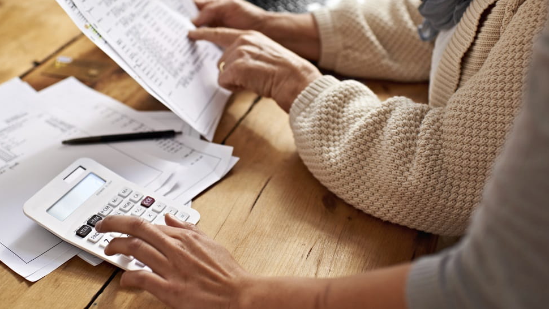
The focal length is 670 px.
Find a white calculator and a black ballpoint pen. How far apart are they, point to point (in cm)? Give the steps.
White calculator: pixel (97, 203), depth ≈ 69.3 cm
Black ballpoint pen: pixel (123, 137), depth ≈ 79.9 cm
Gap across the image ≈ 6.8 cm
Depth gap = 79.9 - 69.3 = 10.6 cm
Distance = sqrt(gap across the image^2 + depth gap^2) = sqrt(6.8^2 + 10.6^2) = 12.6 cm
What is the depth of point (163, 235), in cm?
63.4
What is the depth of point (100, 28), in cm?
77.0
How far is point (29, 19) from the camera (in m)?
1.065
